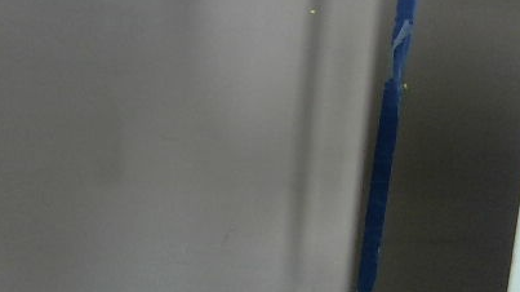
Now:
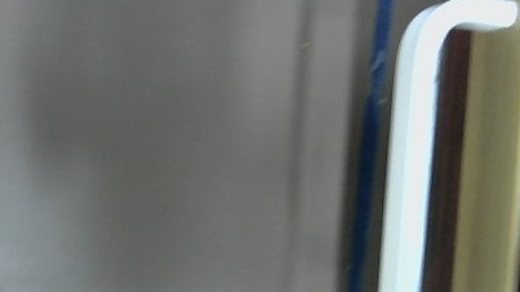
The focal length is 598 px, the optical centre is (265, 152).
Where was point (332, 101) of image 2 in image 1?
[345, 86]
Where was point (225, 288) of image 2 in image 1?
out of view
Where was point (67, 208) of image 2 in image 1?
out of view
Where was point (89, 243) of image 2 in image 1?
[19, 284]
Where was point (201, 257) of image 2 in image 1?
out of view
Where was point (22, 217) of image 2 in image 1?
out of view
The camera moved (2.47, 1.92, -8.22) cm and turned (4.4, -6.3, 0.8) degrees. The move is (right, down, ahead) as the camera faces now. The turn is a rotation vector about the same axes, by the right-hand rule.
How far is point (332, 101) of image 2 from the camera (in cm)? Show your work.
In image 1: (345, 86)
Lens distortion: small
Corrected for the turn = (345, 86) rotated by (-4.4, 6.3, -0.8) degrees = (412, 130)
Parallax in x = 412 - 332 = 80 px
Pixels from centre = 412 - 265 = 147 px
Depth = (focal length · move right - pixels from centre · move ahead) / parallax = (598 · 2.47 - 147 · (-8.22)) / 80 = (1477.06 - (-1208.34)) / 80 = 2685.4 / 80 = 33.6 cm
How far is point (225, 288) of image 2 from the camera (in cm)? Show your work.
In image 1: out of view, so can't triangulate
Depth by eye ≈ 32.2 cm
